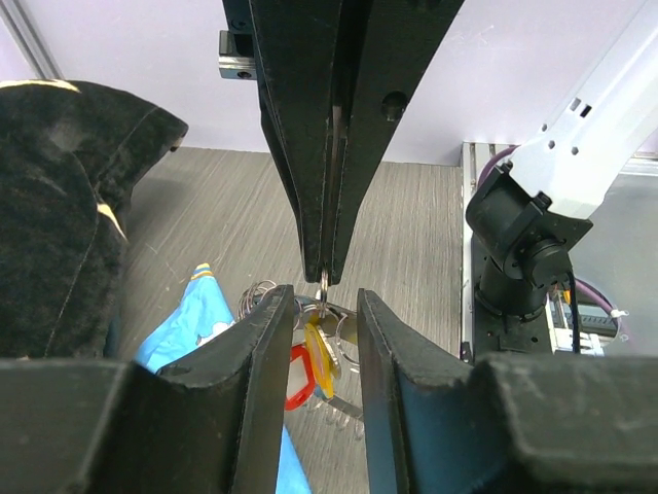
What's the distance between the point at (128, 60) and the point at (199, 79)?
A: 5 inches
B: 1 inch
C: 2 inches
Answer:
A: 5 inches
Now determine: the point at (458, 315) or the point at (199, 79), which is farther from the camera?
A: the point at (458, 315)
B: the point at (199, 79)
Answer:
B: the point at (199, 79)
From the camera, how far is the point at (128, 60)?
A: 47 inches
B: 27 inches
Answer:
B: 27 inches
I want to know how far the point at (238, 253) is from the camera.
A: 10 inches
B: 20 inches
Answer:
B: 20 inches
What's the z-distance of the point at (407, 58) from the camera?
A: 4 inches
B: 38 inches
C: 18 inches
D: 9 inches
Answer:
A: 4 inches
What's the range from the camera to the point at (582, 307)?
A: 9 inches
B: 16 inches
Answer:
B: 16 inches
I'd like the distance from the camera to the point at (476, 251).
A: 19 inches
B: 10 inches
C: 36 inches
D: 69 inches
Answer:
A: 19 inches
